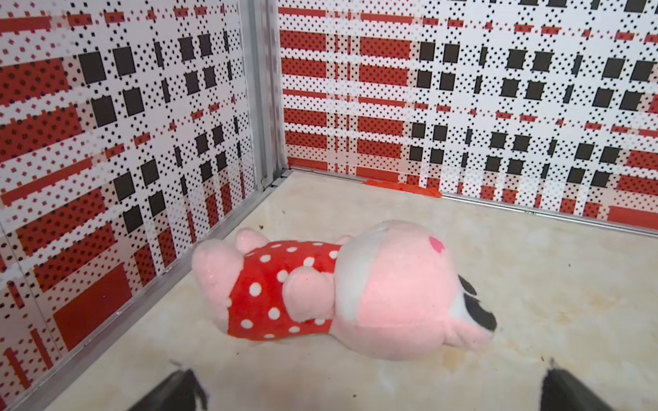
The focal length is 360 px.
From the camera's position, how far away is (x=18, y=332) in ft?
1.009

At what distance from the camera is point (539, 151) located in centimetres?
46.2

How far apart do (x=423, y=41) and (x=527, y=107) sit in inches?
6.25

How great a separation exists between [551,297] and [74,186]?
42.6 cm

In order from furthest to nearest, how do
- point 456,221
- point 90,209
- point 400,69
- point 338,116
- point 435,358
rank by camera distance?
point 338,116, point 400,69, point 456,221, point 90,209, point 435,358

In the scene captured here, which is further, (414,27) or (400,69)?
(400,69)

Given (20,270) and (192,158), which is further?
(192,158)

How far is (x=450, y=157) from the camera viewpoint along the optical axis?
0.509 meters

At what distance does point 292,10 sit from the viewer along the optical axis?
0.481 meters

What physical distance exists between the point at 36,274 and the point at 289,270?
0.669 feet

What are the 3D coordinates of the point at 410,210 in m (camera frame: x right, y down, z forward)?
(0.105, 0.005, 0.446)

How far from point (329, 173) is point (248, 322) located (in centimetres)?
35.1

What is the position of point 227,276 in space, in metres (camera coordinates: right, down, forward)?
(-0.065, 0.043, 0.252)

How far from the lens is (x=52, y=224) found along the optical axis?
0.313m

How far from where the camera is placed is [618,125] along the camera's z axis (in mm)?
412

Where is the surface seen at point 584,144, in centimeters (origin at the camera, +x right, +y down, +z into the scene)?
(33.7, -7.5, 43.7)

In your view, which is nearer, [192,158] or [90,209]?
[90,209]

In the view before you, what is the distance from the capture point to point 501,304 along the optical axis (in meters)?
0.316

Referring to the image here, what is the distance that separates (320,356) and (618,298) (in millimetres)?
280

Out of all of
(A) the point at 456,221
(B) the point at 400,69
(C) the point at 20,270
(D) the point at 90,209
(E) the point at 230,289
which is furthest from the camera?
(B) the point at 400,69

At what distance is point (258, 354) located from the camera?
285 millimetres

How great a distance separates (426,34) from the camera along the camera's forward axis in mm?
440

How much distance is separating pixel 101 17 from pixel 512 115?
0.454m
